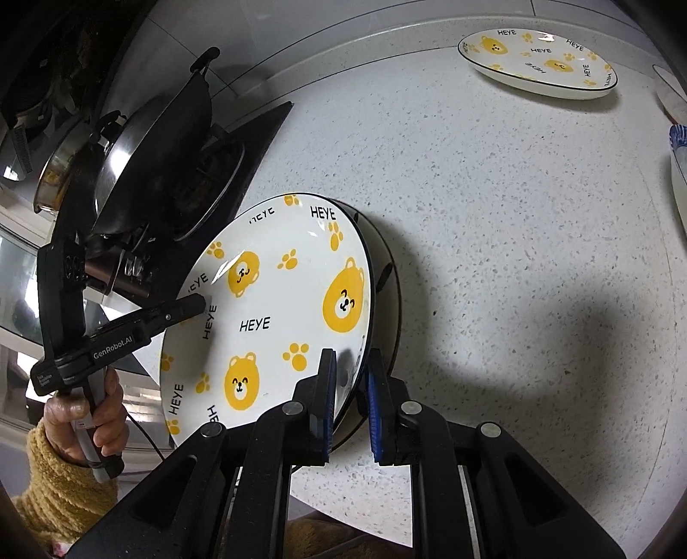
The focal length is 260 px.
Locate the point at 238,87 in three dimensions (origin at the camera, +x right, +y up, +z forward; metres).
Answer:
(-0.218, 0.416, 0.391)

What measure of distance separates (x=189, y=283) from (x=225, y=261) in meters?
0.045

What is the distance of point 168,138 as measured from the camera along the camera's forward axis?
235 mm

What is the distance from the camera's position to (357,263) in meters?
0.157

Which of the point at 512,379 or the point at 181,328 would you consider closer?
the point at 512,379

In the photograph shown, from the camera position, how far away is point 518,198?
0.533 feet

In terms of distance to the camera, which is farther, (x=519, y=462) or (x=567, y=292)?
(x=567, y=292)

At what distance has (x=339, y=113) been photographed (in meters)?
0.303

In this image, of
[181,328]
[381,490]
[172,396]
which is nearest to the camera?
[381,490]

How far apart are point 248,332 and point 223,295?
0.055 meters

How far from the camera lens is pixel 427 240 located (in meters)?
0.190

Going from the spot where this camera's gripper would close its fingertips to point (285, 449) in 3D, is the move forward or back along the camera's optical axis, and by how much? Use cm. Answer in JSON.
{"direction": "back", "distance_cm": 6.5}

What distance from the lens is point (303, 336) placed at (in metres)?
0.177

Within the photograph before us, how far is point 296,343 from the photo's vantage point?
17.8cm

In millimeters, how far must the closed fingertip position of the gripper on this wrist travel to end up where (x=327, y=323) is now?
45

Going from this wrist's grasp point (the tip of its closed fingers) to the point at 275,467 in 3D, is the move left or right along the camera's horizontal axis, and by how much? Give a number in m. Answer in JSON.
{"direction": "left", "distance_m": 0.019}

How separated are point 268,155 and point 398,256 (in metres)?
0.275

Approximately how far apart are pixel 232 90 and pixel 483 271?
0.568 metres

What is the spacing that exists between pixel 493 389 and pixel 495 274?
7.5 cm

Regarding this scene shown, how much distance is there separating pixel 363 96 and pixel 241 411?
39.6cm

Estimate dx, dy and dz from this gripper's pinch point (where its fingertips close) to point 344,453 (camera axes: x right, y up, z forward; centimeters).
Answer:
(-0.1, -8.5, 4.0)

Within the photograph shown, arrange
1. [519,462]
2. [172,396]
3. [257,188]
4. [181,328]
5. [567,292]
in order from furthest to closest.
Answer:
[257,188] → [181,328] → [172,396] → [567,292] → [519,462]

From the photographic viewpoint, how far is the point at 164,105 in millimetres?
231

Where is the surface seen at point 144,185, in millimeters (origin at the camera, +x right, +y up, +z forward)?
(-253, 132, 243)

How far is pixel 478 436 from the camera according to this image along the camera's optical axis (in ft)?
0.213

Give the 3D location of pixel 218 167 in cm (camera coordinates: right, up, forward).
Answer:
(-20.9, 20.2, 36.8)

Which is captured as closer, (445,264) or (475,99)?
(445,264)
